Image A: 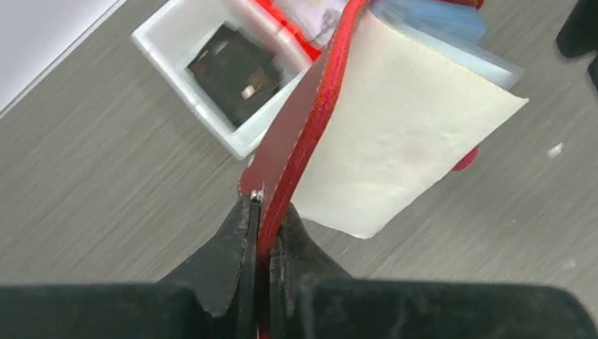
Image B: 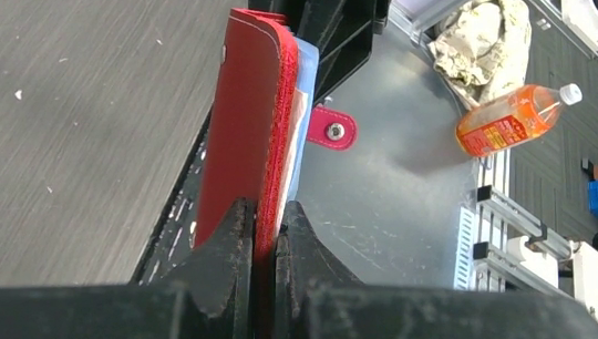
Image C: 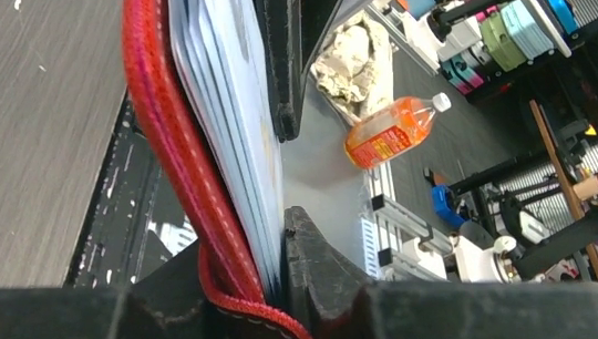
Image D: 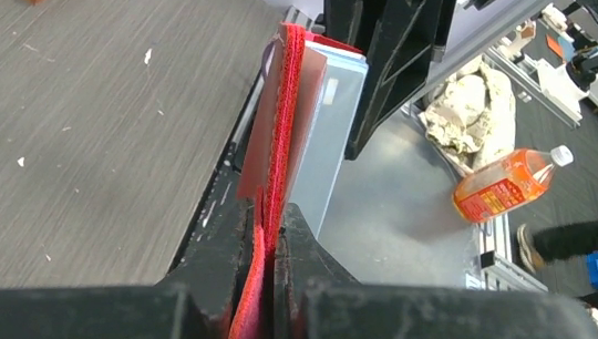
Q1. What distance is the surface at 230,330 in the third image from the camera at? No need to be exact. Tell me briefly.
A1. The camera is 8 centimetres from the surface at 230,330 in the third image.

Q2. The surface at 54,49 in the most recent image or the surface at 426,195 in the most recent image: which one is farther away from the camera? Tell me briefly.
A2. the surface at 426,195 in the most recent image

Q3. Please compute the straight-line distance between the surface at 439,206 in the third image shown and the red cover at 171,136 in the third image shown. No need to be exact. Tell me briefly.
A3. My estimate is 352 centimetres.

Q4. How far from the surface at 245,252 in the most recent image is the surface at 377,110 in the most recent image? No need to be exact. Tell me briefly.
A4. Looks like 15 centimetres.

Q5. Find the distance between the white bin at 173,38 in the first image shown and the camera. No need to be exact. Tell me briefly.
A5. 54 centimetres, roughly.

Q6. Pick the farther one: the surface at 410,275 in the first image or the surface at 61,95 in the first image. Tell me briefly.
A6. It's the surface at 61,95 in the first image.

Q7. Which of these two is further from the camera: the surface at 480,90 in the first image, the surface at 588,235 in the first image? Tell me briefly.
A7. Looks like the surface at 588,235 in the first image.

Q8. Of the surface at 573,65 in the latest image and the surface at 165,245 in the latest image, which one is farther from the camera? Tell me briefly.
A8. The surface at 573,65 in the latest image is the more distant one.

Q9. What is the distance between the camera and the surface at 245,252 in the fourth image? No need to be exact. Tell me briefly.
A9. It's about 10 centimetres away.

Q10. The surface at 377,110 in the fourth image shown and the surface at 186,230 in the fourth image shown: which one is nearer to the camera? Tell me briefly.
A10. Looks like the surface at 377,110 in the fourth image shown.

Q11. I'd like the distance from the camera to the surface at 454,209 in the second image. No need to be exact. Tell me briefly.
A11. I'd say 84 centimetres.

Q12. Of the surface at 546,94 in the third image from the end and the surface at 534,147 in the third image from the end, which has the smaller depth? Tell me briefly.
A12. The surface at 546,94 in the third image from the end is nearer.

